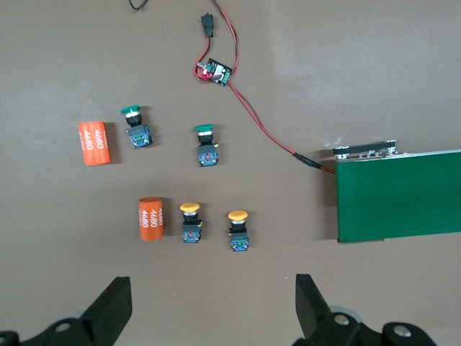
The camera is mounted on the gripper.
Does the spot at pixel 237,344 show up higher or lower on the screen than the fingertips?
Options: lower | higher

lower

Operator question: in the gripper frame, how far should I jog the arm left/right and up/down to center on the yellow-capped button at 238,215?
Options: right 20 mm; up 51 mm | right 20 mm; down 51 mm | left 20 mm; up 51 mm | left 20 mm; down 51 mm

right 20 mm; down 51 mm

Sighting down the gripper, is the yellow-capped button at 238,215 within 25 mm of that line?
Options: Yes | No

No

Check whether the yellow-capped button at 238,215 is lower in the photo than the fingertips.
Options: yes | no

no

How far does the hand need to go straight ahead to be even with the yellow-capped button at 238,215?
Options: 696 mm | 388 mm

388 mm

